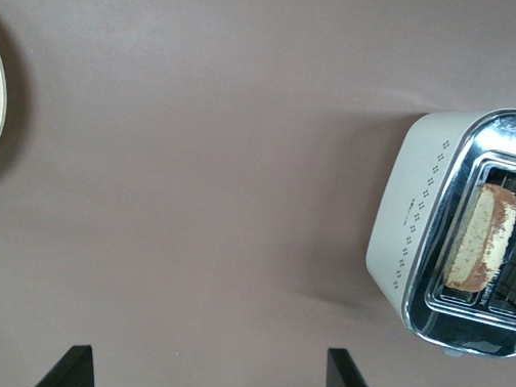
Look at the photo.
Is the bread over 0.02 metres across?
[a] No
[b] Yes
b

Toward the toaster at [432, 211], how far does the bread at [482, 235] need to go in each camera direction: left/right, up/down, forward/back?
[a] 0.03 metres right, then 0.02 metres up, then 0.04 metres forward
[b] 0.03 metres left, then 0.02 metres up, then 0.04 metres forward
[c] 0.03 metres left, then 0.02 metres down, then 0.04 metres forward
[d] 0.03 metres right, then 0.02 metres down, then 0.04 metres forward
b

